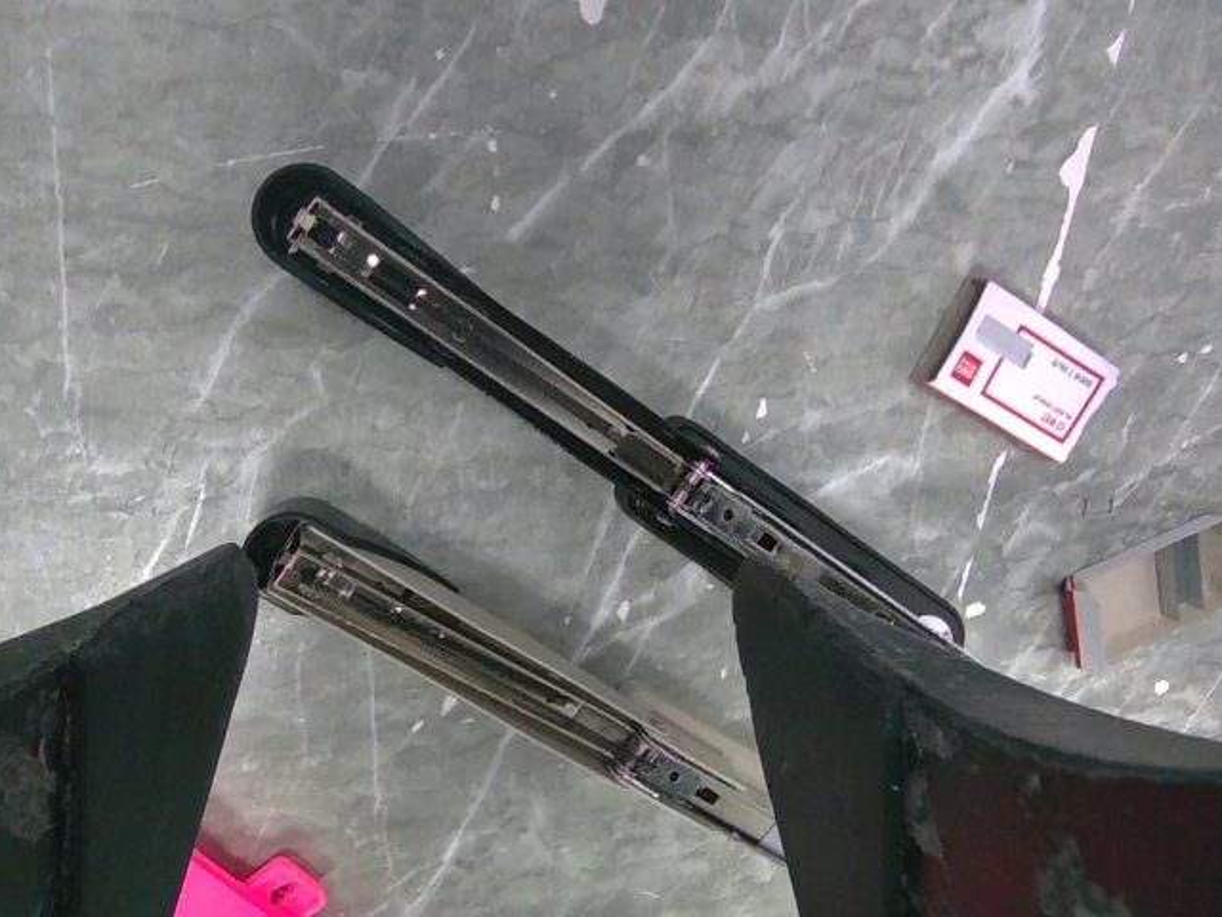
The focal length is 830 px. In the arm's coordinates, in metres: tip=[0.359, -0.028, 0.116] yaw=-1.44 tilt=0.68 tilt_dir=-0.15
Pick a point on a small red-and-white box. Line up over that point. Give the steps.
Small red-and-white box: at (1007, 363)
Going straight down, the gripper lands at: (427, 438)
Error right in the picture: about 0.195 m
Error up in the picture: about 0.022 m
Picture right, in the arm's axes = (cos(yaw), sin(yaw)) = (cos(-1.44), sin(-1.44)) = (0.130, -0.991)
Picture up, in the arm's axes = (-sin(yaw), cos(yaw)) = (0.991, 0.130)
Move = error right * picture right + error up * picture up = 0.195 * (0.130, -0.991) + 0.022 * (0.991, 0.130) = (0.047, -0.190) m
Goal = tip + move = (0.359, -0.028) + (0.047, -0.190) = (0.406, -0.218) m
Distance to move = sqrt(0.047^2 + (-0.190)^2) = 0.196 m
Lined up already (within 0.02 m)? 0.196 >= 0.02, so no
